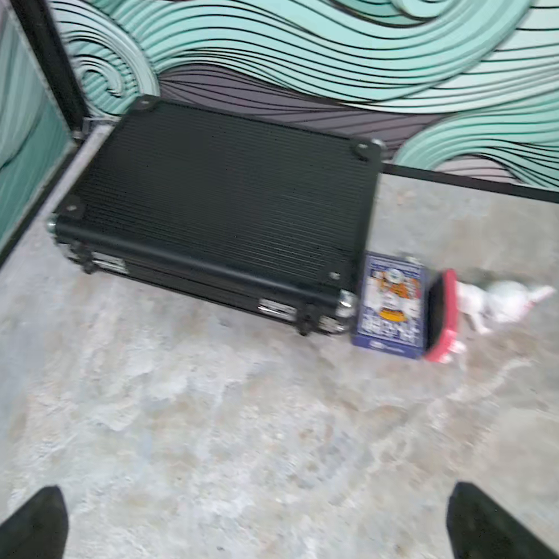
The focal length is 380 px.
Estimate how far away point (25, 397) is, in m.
0.343
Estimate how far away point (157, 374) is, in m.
0.350
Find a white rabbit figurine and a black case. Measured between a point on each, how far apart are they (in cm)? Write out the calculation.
White rabbit figurine: pixel (507, 299), depth ≈ 34.0 cm
Black case: pixel (222, 206), depth ≈ 36.7 cm
Difference in the image plane ≈ 26.8 cm
Depth difference = 36.7 - 34.0 = 2.7 cm
Straight-line distance = sqrt(difference in the image plane^2 + depth difference^2) = sqrt(26.8^2 + 2.7^2) = 26.9 cm
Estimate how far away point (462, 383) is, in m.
0.340
